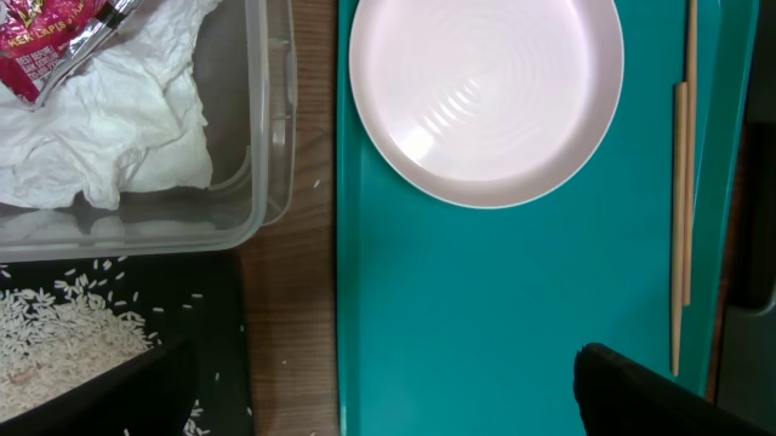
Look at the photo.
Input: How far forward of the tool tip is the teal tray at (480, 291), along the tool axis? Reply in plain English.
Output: Measured along the approach axis, the fingertips are short of the teal tray by 174 millimetres.
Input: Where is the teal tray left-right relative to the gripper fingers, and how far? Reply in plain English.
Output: To line the gripper up with the teal tray, it needs to move 70 millimetres to the right.
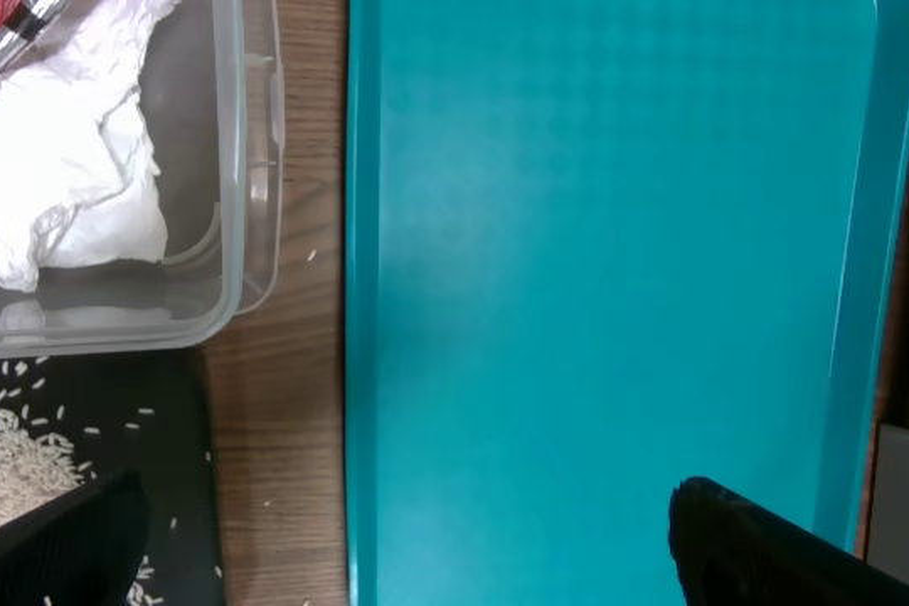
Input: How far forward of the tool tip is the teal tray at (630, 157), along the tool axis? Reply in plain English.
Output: Measured along the approach axis, the fingertips are short of the teal tray by 219 millimetres.
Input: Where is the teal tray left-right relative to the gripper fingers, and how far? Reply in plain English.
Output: To line the gripper up with the teal tray, it needs to move 114 millimetres to the right.
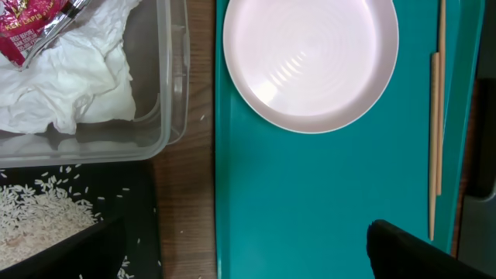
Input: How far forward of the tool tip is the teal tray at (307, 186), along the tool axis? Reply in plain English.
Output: Measured along the approach axis, the fingertips are short of the teal tray by 174 millimetres.
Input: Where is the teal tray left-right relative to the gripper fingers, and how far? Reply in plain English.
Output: To line the gripper up with the teal tray, it needs to move 70 millimetres to the right.
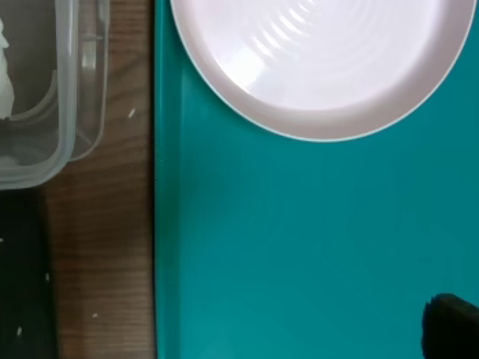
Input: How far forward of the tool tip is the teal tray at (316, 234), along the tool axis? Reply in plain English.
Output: Measured along the approach axis, the fingertips are short of the teal tray by 174 millimetres.
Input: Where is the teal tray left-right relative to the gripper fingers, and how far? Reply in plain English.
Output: To line the gripper up with the teal tray, it needs to move 70 millimetres to the right.
